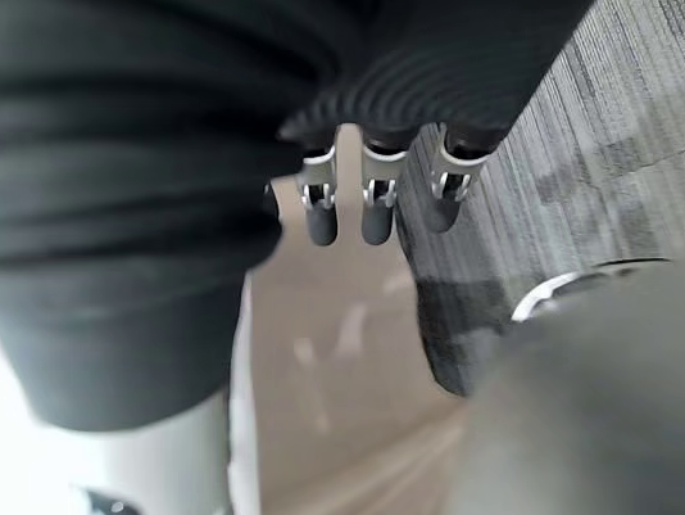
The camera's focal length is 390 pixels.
Operator: quick check: the spot at (385, 100) or the spot at (207, 27) closer to cam?
Robot: the spot at (207, 27)
Operator: Please give distance of the spot at (376, 64) from the spot at (87, 464). Report lengths in inches. Round it.
Robot: 3 in
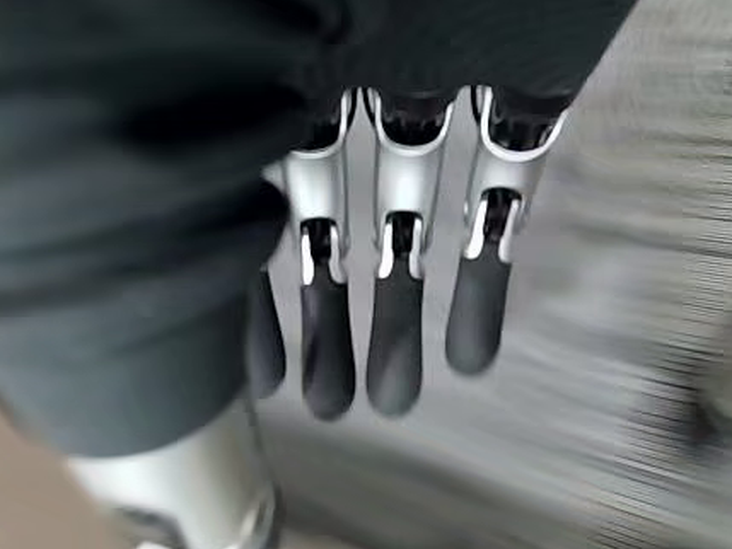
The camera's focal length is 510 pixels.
Operator: quick check: the spot at (156, 534) or the spot at (369, 65) closer to cam?
Robot: the spot at (369, 65)
Operator: Please give distance of the spot at (234, 77) from the spot at (398, 147). Report lengths in inches. Round it.
Robot: 3 in
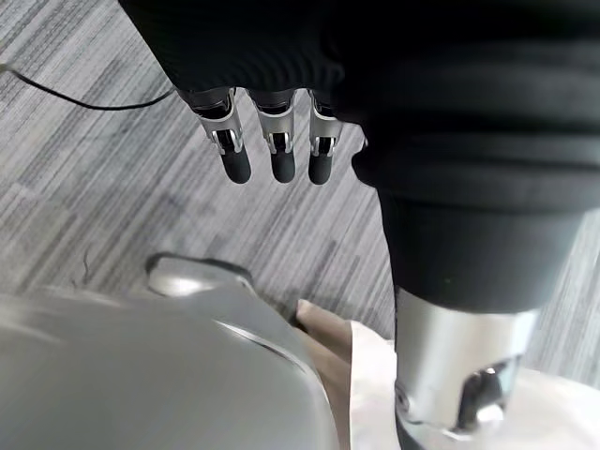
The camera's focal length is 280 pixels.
Operator: quick check: the spot at (134, 243) or the spot at (322, 261) closer to cam?
Robot: the spot at (134, 243)
Operator: Please give distance of the spot at (230, 259) from the spot at (195, 209). Report lengths in inches. Round it.
Robot: 5 in
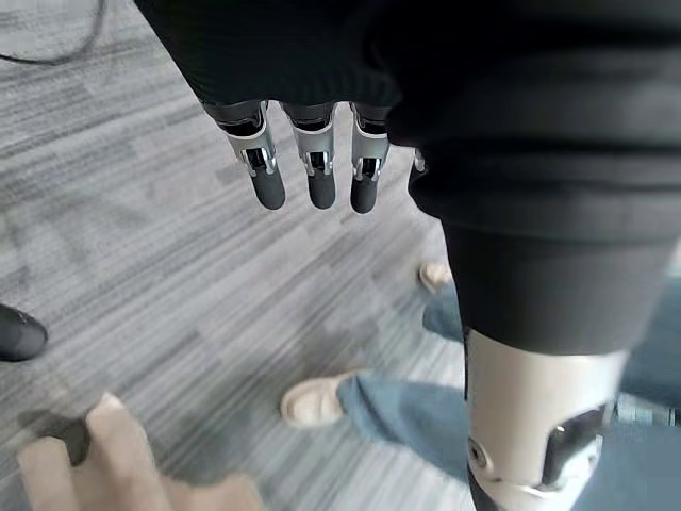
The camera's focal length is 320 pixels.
Operator: quick check: the spot at (218, 399) or the spot at (265, 146) closer to cam?
Robot: the spot at (265, 146)
Operator: Please give distance of the spot at (547, 317) from the spot at (163, 230). Report lengths in inches. Round it.
Robot: 25 in
